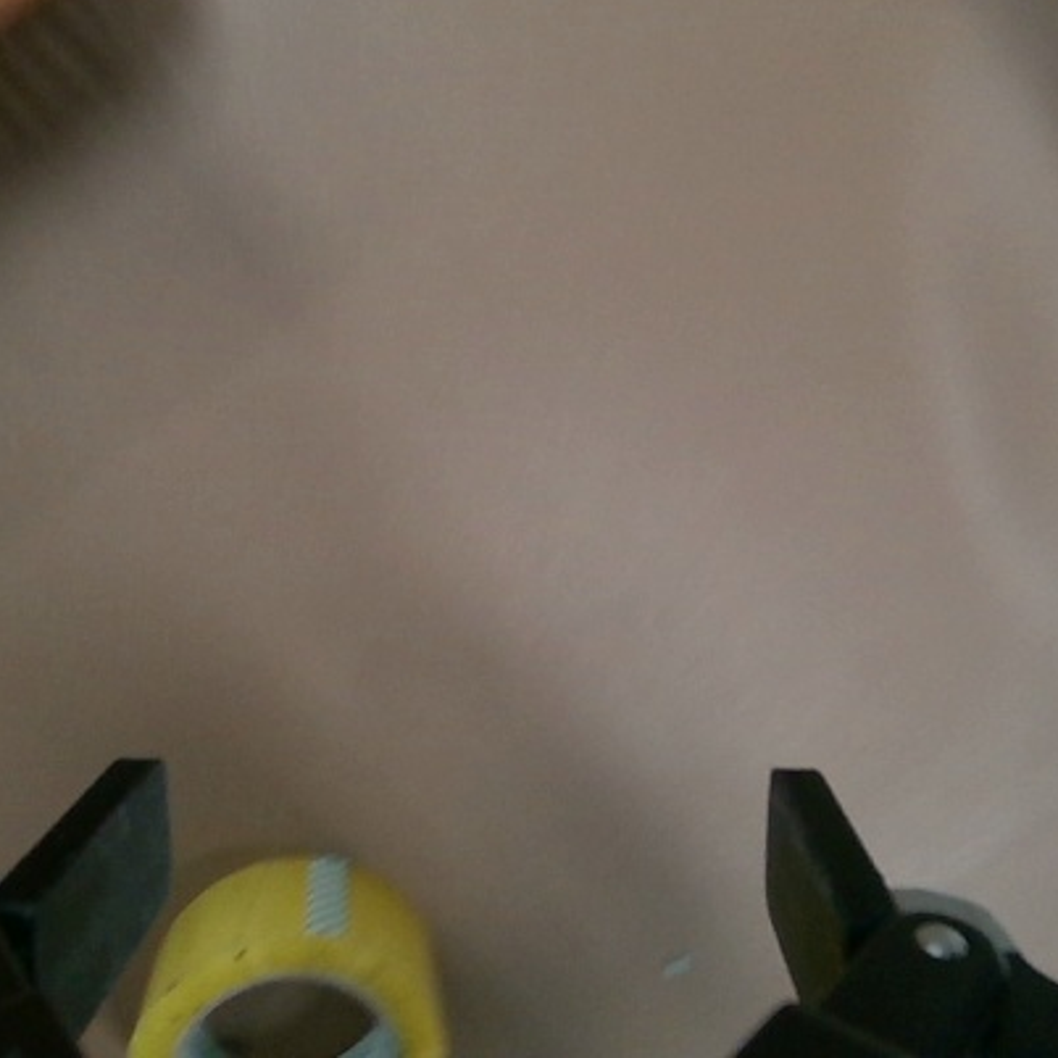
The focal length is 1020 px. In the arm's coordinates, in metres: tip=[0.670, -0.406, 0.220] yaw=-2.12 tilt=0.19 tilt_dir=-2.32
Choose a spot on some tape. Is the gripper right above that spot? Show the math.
Tape: at (301, 959)
Spot straight below the gripper: (399, 532)
Gap right in the picture ≈ -0.040 m
Gap up in the picture ≈ -0.136 m
Picture right, in the arm's axes = (cos(yaw), sin(yaw)) = (cos(-2.12), sin(-2.12)) = (-0.522, -0.853)
Picture up, in the arm's axes = (-sin(yaw), cos(yaw)) = (0.853, -0.522)
Move = gap right * picture right + gap up * picture up = -0.040 * (-0.522, -0.853) + (-0.136) * (0.853, -0.522) = (-0.095, 0.105) m
Goal = tip + move = (0.670, -0.406) + (-0.095, 0.105) = (0.575, -0.301) m
Distance to move = sqrt((-0.095)^2 + 0.105^2) = 0.142 m
Lined up (within 0.02 m)? 0.142 >= 0.02, so no
